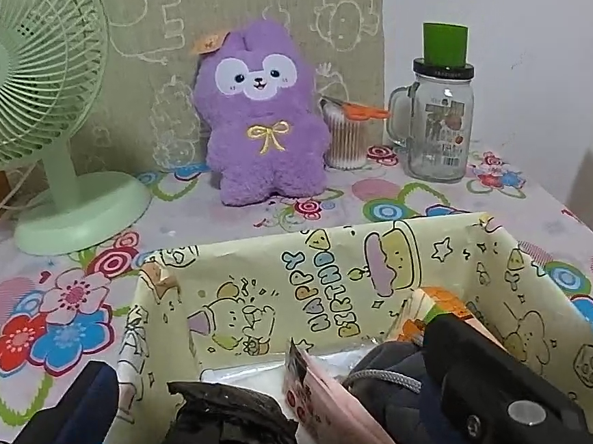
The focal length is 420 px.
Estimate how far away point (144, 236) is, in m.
0.421
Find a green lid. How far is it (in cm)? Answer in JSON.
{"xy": [446, 46], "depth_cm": 39.0}
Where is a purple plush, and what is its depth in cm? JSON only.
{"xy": [258, 116], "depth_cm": 42.6}
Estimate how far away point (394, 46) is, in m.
0.512
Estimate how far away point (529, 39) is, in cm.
51.3
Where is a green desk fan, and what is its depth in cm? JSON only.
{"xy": [2, 76], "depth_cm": 26.7}
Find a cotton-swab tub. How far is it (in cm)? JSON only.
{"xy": [347, 136], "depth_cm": 49.1}
